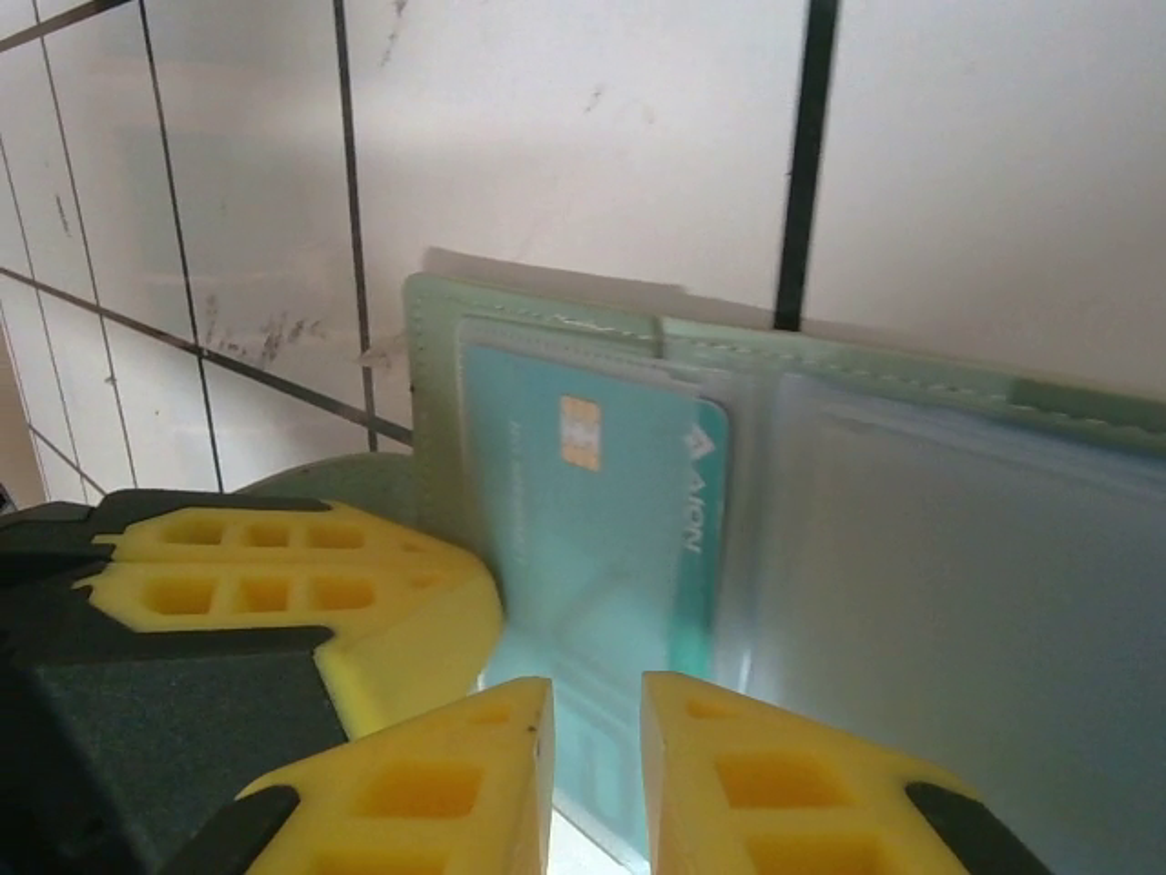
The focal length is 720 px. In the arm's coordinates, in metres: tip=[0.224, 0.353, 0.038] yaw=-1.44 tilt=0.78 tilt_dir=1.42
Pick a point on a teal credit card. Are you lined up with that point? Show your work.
Teal credit card: at (602, 469)
Spot straight below the gripper: (697, 643)
Gap right in the image ≈ -0.018 m
Gap up in the image ≈ 0.024 m
Image right, in the arm's axes = (cos(yaw), sin(yaw)) = (cos(-1.44), sin(-1.44)) = (0.130, -0.991)
Image up, in the arm's axes = (-sin(yaw), cos(yaw)) = (0.991, 0.130)
Move = gap right · image right + gap up · image up = -0.018 · (0.130, -0.991) + 0.024 · (0.991, 0.130) = (0.021, 0.021) m
New position = tip + move = (0.224, 0.353) + (0.021, 0.021) = (0.245, 0.374) m
Distance to move = √(0.021² + 0.021²) = 0.030 m
Lined up (within 0.02 m)? 0.030 ≥ 0.02, so no
